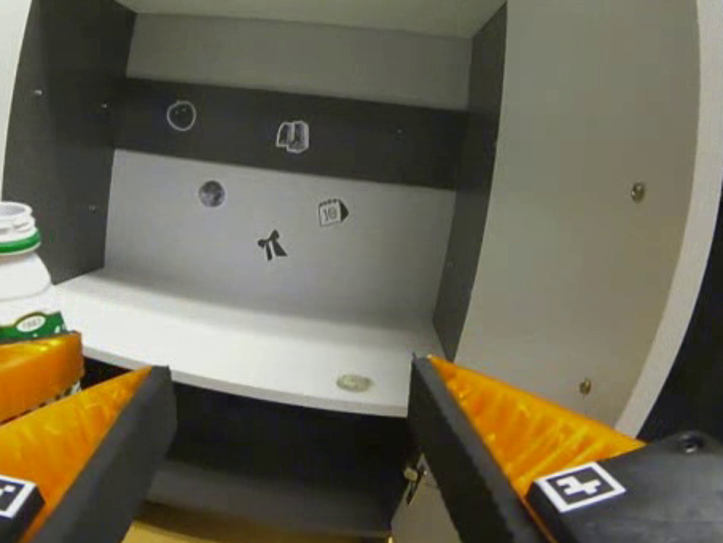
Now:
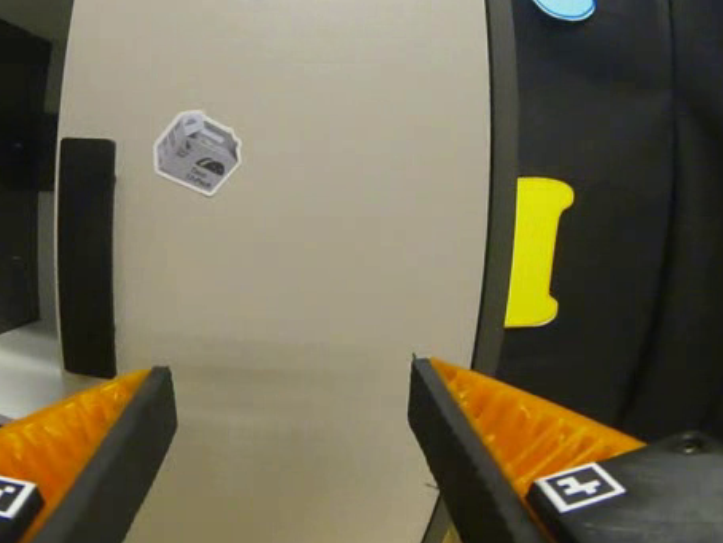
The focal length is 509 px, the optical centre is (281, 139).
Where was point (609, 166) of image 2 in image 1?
hidden
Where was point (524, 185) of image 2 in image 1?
hidden
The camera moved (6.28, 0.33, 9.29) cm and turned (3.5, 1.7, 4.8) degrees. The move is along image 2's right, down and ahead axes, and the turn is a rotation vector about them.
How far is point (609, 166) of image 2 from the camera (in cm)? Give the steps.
Match in image 1: hidden, so can't triangulate
Depth by eye ≈ 85.0 cm
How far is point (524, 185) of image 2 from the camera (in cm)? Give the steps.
Match in image 1: hidden, so can't triangulate
Depth by eye ≈ 85.4 cm
